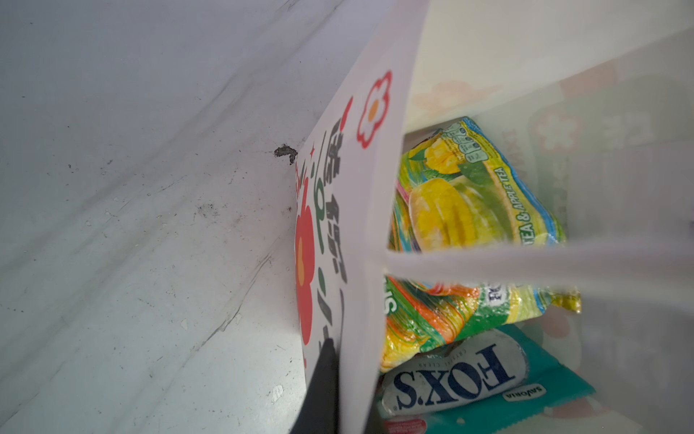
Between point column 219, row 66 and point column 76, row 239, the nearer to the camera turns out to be point column 76, row 239.
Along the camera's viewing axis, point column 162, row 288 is 271 mm out.
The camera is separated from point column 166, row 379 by 260 mm.
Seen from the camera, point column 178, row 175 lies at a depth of 293 mm.
